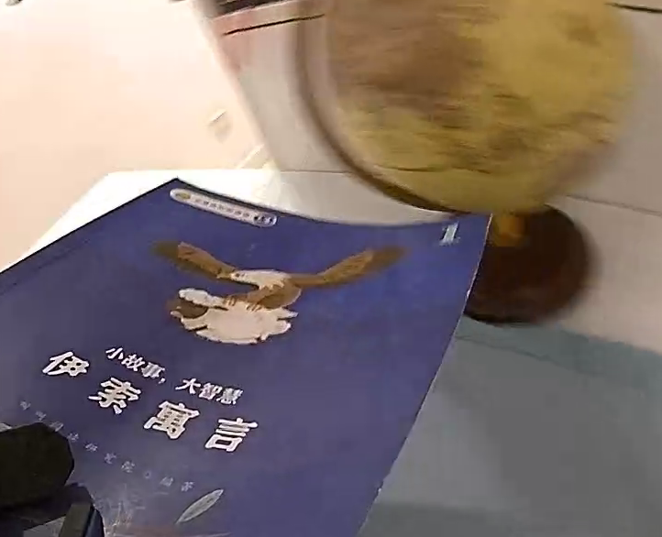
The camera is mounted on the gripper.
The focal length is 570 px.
Tell me which of the point at [344, 201] and the pale blue desk seen at [637, 467] is more distant from the lens. Answer: the point at [344, 201]
At what distance from the camera does the point at [301, 100] appear? A rough figure will do. Answer: 55 cm
Estimate depth: the point at [552, 387]. A rough figure will do. Answer: 32 cm
Along the camera's viewing axis, how much farther is the point at [589, 195] than the point at [274, 307]? A rough figure will do. Answer: 28 cm
